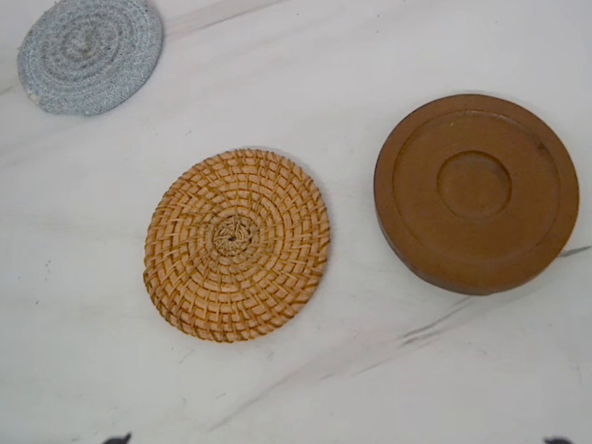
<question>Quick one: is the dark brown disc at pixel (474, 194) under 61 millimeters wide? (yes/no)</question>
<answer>No</answer>
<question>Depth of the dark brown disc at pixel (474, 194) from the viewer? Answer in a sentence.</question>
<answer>The dark brown disc at pixel (474, 194) appears at a camera distance of 0.268 meters.</answer>
